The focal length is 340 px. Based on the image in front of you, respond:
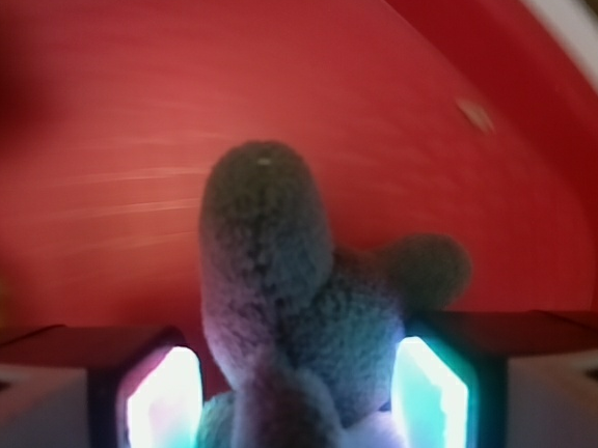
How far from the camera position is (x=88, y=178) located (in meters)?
0.091

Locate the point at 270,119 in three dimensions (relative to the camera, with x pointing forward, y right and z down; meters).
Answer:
(0.100, -0.008, -0.030)

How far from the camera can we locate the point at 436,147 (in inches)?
4.30

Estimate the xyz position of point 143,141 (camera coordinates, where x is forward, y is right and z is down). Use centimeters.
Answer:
(9.3, -4.4, -2.3)

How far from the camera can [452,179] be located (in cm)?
11.0

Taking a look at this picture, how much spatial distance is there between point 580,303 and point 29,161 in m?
0.186

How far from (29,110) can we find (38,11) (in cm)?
2.9

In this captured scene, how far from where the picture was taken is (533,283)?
0.383 feet

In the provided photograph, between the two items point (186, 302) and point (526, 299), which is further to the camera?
point (526, 299)

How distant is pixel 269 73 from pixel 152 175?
4.5 centimetres

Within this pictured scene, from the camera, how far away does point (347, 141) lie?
0.104m

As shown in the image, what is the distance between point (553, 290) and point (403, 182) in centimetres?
6.9

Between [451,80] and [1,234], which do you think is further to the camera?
[451,80]

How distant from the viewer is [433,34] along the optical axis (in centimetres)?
10.7

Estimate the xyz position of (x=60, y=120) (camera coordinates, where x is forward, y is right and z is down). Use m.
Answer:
(0.089, -0.066, -0.029)

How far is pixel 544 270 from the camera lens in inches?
4.61

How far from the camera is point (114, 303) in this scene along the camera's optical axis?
0.093m

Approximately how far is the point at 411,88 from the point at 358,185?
0.115ft

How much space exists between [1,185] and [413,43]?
0.130 metres

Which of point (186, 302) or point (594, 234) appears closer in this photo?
point (186, 302)

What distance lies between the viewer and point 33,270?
8.8 centimetres
